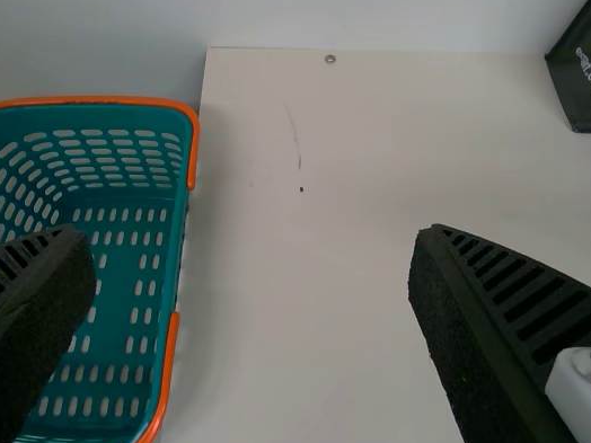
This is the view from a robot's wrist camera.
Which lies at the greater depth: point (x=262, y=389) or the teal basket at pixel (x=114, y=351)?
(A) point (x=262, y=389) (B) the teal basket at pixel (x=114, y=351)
B
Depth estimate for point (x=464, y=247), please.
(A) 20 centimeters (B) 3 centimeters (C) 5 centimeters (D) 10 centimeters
D
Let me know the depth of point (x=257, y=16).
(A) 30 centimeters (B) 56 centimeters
B
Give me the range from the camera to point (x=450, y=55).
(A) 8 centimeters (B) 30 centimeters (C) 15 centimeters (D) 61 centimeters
D
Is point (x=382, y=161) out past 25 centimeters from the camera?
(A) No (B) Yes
B
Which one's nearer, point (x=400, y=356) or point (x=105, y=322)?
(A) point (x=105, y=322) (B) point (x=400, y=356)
B
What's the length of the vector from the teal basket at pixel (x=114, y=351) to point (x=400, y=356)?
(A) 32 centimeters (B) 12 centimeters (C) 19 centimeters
A
